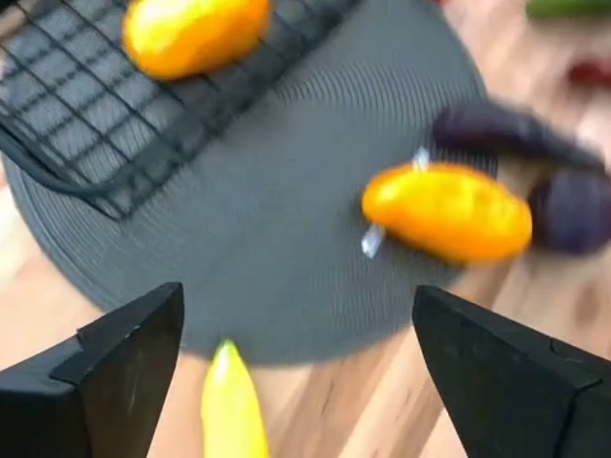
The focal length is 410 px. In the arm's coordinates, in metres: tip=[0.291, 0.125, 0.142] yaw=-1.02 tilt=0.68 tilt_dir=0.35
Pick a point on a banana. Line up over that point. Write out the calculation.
Banana: at (231, 406)
Going straight down, the gripper lands at: (249, 341)
Gap right in the picture ≈ -0.012 m
Gap up in the picture ≈ -0.036 m
Picture right, in the arm's axes = (cos(yaw), sin(yaw)) = (cos(-1.02), sin(-1.02)) = (0.523, -0.852)
Picture up, in the arm's axes = (-sin(yaw), cos(yaw)) = (0.852, 0.523)
Move = gap right * picture right + gap up * picture up = -0.012 * (0.523, -0.852) + (-0.036) * (0.852, 0.523) = (-0.037, -0.009) m
Target = tip + move = (0.291, 0.125) + (-0.037, -0.009) = (0.254, 0.116) m
Distance to move = sqrt((-0.037)^2 + (-0.009)^2) = 0.038 m
Already lined up (within 0.02 m)? 0.038 >= 0.02, so no
